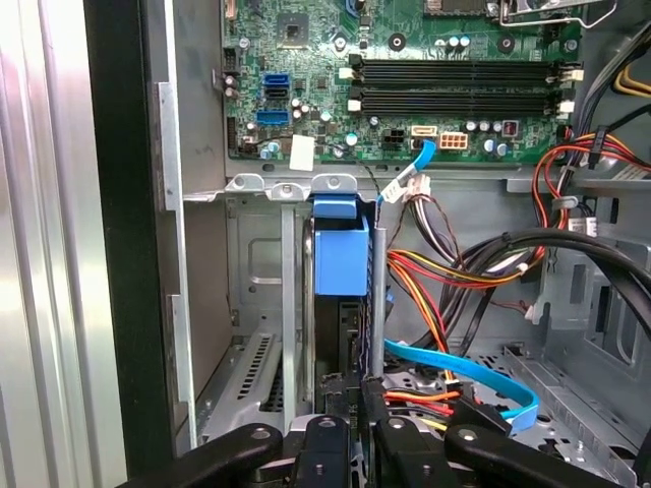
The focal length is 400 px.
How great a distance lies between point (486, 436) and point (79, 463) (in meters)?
0.398

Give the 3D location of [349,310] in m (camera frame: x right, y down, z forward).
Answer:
(0.010, 0.026, 0.169)

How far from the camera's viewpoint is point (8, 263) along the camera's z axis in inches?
12.96

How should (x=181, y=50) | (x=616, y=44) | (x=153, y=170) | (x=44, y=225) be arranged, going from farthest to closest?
(x=44, y=225)
(x=616, y=44)
(x=181, y=50)
(x=153, y=170)

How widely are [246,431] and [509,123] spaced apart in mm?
267

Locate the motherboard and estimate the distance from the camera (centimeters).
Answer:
(407, 72), 27.6 centimeters

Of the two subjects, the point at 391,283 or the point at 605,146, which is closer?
the point at 605,146

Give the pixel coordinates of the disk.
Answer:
(342, 266)

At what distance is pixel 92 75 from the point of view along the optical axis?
134 millimetres

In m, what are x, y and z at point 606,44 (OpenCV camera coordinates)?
(0.201, -0.147, 0.285)

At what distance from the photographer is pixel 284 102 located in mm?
285

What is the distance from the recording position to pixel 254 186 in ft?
0.507

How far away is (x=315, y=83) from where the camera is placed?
11.16 inches

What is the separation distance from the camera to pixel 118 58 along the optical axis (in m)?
0.133

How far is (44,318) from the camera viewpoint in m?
0.337

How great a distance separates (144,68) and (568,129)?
0.269 m

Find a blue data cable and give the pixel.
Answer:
(458,370)

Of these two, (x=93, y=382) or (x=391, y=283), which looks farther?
(x=93, y=382)

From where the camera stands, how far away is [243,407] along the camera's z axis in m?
0.213

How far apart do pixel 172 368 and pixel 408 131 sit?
220 mm
